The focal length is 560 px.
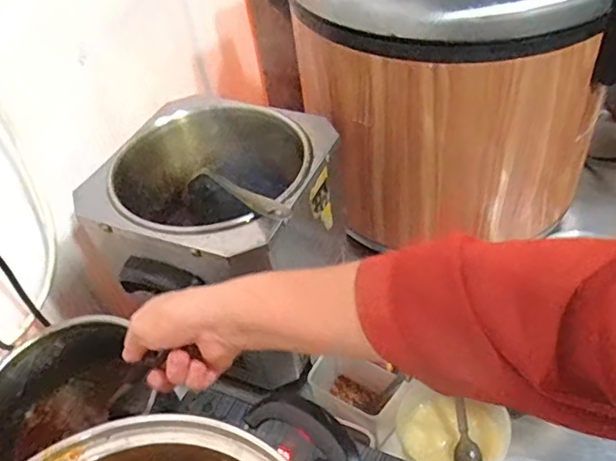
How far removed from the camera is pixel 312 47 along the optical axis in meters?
0.633

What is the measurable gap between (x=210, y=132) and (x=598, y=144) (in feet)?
2.012

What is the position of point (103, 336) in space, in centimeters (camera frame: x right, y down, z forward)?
(-23.5, 12.5, 65.6)

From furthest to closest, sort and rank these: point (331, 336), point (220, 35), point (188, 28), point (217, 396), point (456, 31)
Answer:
point (220, 35) → point (188, 28) → point (217, 396) → point (456, 31) → point (331, 336)

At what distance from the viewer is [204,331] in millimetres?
397

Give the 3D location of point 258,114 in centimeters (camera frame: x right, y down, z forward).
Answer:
(-5.2, -12.6, 62.8)

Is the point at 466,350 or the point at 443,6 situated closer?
the point at 466,350

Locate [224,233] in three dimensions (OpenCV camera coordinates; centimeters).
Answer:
(-7.2, 0.4, 49.5)

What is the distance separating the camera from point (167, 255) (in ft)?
1.696

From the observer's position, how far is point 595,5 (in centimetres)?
50.8

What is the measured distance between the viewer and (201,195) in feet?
2.232

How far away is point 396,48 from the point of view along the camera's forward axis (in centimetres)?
53.1

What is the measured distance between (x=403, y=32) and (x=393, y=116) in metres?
0.103

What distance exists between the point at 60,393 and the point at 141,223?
0.842 ft

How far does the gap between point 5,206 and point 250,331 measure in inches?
14.63

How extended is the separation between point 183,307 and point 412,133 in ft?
1.112

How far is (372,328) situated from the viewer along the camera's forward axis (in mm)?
334

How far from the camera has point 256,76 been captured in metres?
1.224

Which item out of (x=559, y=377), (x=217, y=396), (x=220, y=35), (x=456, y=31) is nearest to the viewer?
(x=559, y=377)

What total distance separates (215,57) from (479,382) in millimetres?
884

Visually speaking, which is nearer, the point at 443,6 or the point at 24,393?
the point at 443,6

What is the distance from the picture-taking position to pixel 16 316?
639 millimetres

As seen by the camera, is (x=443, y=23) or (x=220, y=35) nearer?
(x=443, y=23)
